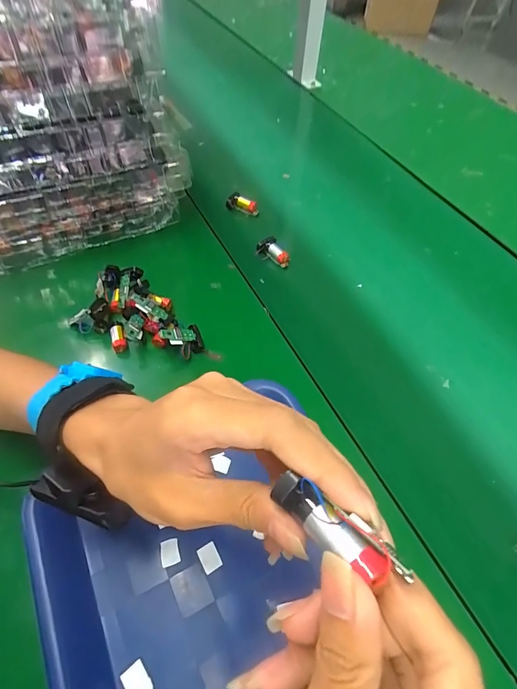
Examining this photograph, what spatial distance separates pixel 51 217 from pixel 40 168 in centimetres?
6.2

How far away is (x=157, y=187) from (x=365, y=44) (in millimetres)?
751

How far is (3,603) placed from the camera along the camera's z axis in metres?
0.298

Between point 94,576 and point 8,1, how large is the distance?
493 mm

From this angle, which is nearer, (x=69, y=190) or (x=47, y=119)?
(x=47, y=119)

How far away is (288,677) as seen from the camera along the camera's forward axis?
0.129 metres

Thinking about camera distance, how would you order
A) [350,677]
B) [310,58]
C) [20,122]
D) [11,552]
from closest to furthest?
1. [350,677]
2. [11,552]
3. [20,122]
4. [310,58]

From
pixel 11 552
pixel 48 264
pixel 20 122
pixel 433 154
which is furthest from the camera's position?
pixel 433 154

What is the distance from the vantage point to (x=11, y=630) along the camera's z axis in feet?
0.958

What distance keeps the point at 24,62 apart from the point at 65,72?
0.111 ft

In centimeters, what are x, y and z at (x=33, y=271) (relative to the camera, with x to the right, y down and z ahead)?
(-29.8, -9.7, 49.2)

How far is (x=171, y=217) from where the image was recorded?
0.543 m

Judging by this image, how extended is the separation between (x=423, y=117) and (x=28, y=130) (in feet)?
2.600

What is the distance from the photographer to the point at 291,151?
84.4 cm

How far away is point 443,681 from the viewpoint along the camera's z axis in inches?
4.18

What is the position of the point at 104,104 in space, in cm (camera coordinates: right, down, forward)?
(-17.4, -27.1, 41.9)

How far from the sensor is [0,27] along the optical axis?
0.325 meters

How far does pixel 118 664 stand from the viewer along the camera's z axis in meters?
0.270

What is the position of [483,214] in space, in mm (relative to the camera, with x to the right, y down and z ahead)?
(384, -221, 632)

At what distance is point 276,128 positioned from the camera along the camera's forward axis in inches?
32.11

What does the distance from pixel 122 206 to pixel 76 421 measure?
0.367 meters

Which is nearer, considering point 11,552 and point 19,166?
point 11,552
